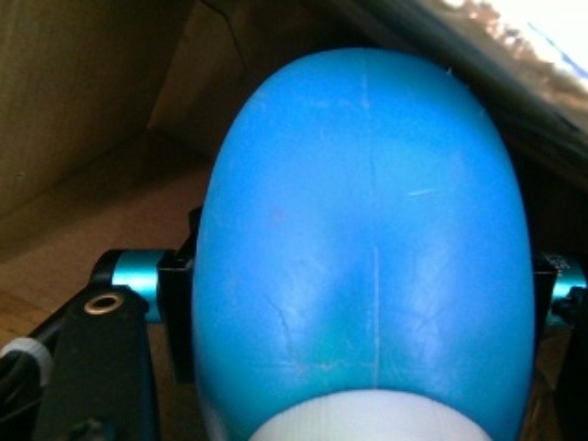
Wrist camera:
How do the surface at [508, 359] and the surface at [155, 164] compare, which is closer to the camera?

the surface at [508, 359]

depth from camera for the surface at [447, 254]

6.3 centimeters

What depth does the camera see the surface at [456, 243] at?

6.3 centimeters

